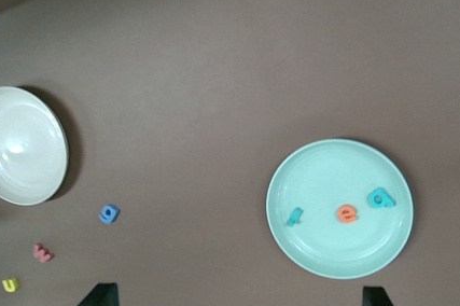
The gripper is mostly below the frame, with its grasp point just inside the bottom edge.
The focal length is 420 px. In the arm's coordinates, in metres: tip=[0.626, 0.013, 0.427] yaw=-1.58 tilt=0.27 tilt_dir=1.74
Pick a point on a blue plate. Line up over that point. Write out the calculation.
Blue plate: pixel (332, 174)
Where the gripper would land: (341, 139)
Offset right in the picture ≈ -0.014 m
Offset up in the picture ≈ -0.051 m
Picture right, in the arm's axes = (cos(yaw), sin(yaw)) = (cos(-1.58), sin(-1.58)) = (-0.009, -1.000)
Picture up, in the arm's axes = (-sin(yaw), cos(yaw)) = (1.000, -0.009)
Move = offset right · picture right + offset up · picture up = -0.014 · (-0.009, -1.000) + (-0.051) · (1.000, -0.009) = (-0.051, 0.014) m
Goal = tip + move = (0.626, 0.013) + (-0.051, 0.014) = (0.575, 0.027) m
Length of the move = √((-0.051)² + 0.014²) = 0.053 m
Lined up to begin with (within 0.02 m)? 0.053 ≥ 0.02, so no
